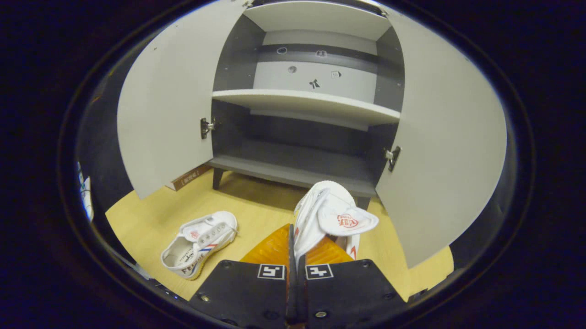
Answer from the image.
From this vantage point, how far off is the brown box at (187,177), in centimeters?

42.3cm.

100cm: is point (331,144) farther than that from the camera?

No.

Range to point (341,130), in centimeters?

51.5cm.

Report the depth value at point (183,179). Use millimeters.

403mm.

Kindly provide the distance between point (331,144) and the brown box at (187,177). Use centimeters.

55.7cm.

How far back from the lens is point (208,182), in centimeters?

45.5cm.

